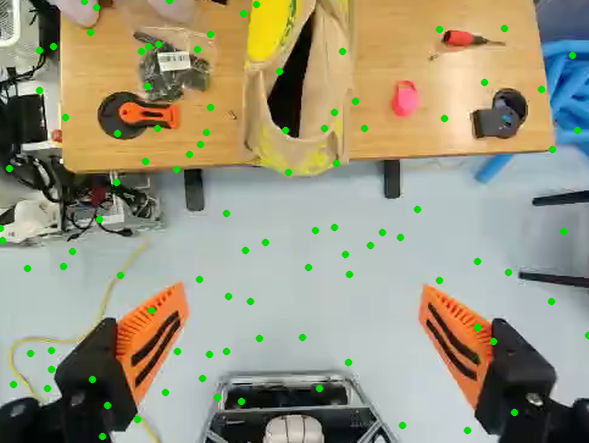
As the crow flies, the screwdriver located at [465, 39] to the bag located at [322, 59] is 0.5 m.
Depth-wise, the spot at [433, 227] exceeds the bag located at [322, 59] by 1.0 m.
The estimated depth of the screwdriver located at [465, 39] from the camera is 0.6 m.
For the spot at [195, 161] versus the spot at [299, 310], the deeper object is the spot at [299, 310].
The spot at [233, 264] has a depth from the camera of 1.2 m.
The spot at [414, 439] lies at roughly 1.2 m from the camera.
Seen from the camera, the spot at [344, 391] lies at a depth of 1.1 m.
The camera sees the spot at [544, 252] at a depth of 1.4 m.
